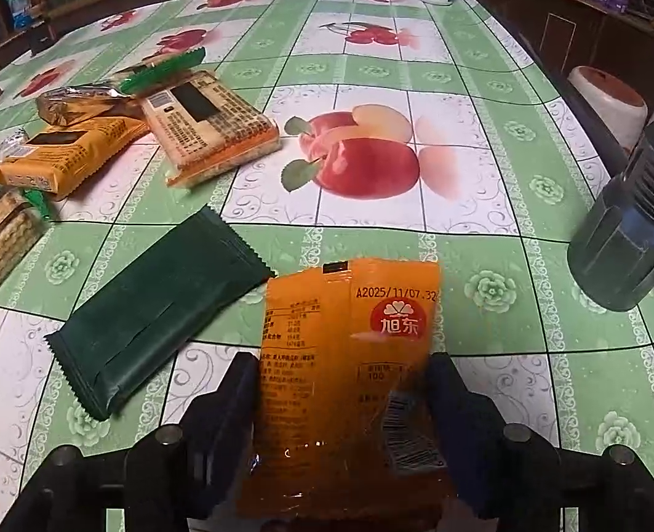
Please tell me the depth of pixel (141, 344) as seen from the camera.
Looks like 12.6 centimetres.
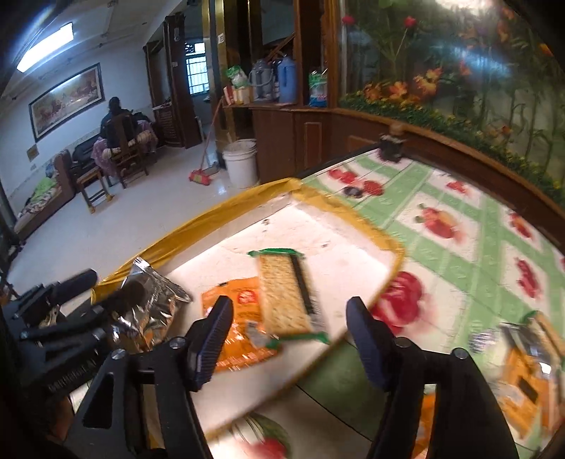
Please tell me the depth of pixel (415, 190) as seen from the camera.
Looks like 35.7 centimetres.
